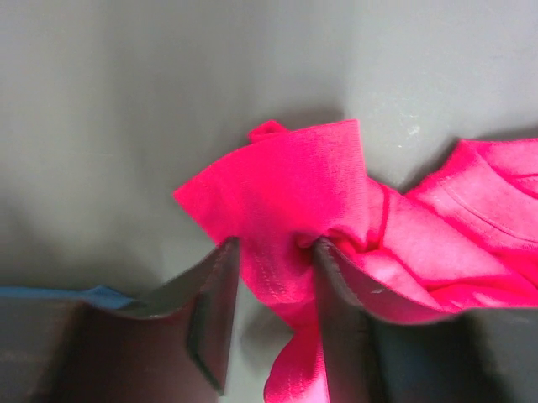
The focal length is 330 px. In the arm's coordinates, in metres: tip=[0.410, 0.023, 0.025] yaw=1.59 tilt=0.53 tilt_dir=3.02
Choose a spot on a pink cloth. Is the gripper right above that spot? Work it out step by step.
Pink cloth: at (452, 243)
Where the gripper would land: (275, 244)
Gap right in the picture ≈ 0.082 m
Gap up in the picture ≈ -0.002 m
Picture right, in the arm's axes = (cos(yaw), sin(yaw)) = (cos(1.59), sin(1.59)) = (-0.019, 1.000)
Picture up, in the arm's axes = (-sin(yaw), cos(yaw)) = (-1.000, -0.019)
Move = gap right × picture right + gap up × picture up = 0.082 × (-0.019, 1.000) + (-0.002) × (-1.000, -0.019) = (0.000, 0.082) m
New position = tip + move = (0.410, 0.023) + (0.000, 0.082) = (0.410, 0.105) m
Length of the move = √(0.000² + 0.082²) = 0.082 m
Lined up (within 0.02 m)? 0.082 ≥ 0.02, so no
